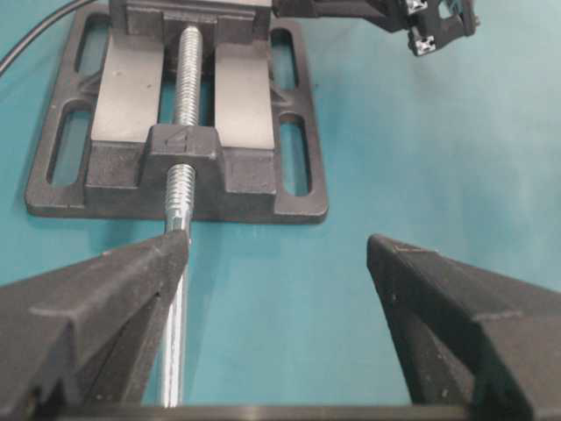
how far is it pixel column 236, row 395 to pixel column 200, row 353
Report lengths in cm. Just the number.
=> 2.4
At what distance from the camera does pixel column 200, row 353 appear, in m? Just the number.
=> 0.248
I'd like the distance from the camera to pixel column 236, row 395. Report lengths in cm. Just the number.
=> 23.9
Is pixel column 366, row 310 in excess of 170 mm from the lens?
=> yep
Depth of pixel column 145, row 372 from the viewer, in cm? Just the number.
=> 13.1
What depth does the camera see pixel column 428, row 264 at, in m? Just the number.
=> 0.127
